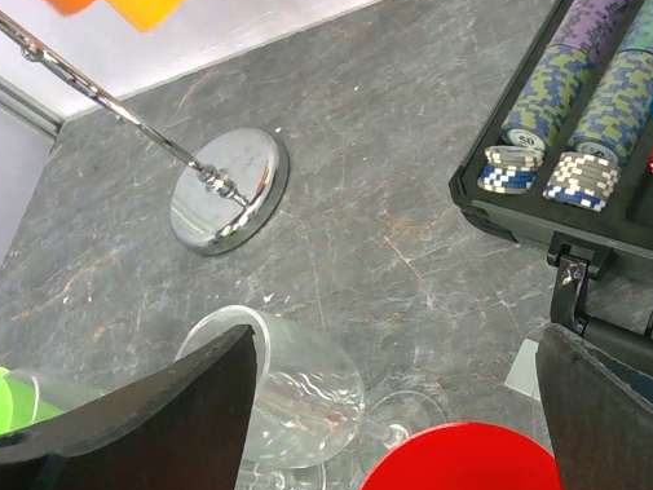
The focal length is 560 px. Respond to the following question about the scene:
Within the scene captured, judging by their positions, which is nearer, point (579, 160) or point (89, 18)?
point (579, 160)

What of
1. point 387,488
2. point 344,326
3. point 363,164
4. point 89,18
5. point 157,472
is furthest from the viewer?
point 89,18

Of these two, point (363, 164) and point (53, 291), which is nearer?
point (363, 164)

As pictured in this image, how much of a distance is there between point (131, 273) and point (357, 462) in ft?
1.219

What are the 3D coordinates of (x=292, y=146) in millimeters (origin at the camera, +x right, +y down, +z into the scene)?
(-32, -101, 592)

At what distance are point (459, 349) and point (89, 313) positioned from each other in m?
0.447

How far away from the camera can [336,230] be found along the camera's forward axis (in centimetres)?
49.9

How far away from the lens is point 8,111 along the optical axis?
95.3 cm

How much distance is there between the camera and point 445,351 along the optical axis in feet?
1.265

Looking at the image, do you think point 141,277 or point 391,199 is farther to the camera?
point 141,277

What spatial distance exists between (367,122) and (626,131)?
0.890 ft

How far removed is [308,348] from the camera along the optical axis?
25.6 cm

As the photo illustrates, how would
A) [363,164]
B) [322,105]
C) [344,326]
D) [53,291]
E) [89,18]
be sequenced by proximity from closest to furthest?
[344,326] < [363,164] < [322,105] < [53,291] < [89,18]

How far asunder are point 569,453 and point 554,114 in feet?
0.947

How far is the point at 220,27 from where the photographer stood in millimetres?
752

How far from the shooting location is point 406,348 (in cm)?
40.4

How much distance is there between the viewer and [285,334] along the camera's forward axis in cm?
24.8

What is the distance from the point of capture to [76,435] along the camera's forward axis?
0.082 metres

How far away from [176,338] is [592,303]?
0.383 m

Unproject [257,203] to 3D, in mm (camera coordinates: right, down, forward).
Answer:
(-63, -39, 555)

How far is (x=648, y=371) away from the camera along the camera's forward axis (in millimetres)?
286

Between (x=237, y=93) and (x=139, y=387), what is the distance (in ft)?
2.081

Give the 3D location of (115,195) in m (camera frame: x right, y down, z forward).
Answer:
(-0.260, -0.061, 0.746)
